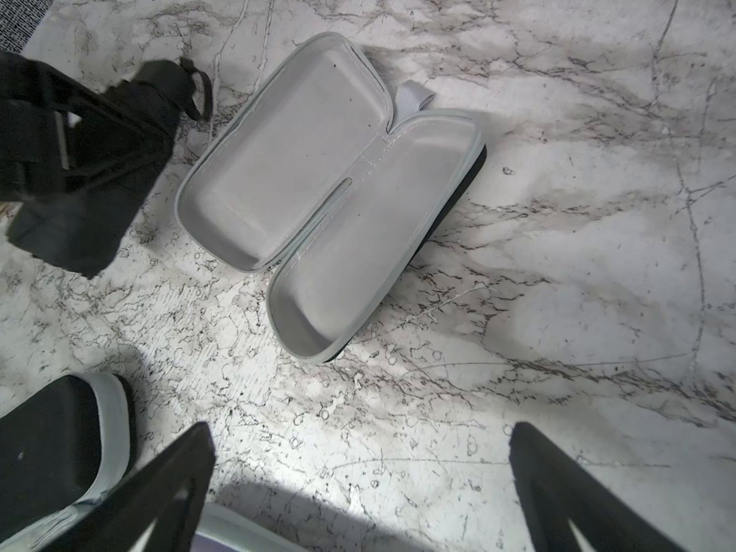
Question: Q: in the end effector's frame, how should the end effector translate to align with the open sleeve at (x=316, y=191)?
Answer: Left 0.04 m and up 0.03 m

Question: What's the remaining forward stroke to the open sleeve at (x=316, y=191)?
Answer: Around 0.18 m

